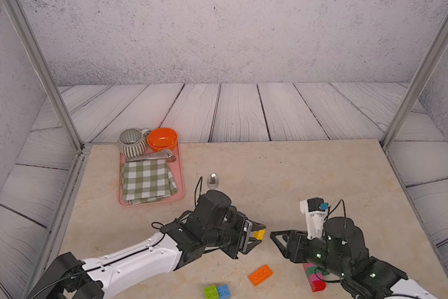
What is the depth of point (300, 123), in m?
1.212
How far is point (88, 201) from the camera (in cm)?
107.8
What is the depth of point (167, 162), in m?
1.169
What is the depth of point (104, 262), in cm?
49.5
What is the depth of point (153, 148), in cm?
117.0
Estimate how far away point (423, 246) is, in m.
0.964
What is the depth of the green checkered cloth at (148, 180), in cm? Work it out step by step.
True size ~ 18.1 cm
Opposite edges: (121, 185), (174, 174)
Size in the image = sqrt((174 - 121)**2 + (185 - 174)**2) = 54 px
Focal length ~ 330 px
Depth = focal length * true size / size in the image = 330 * 18.1 / 54 = 110.6 cm
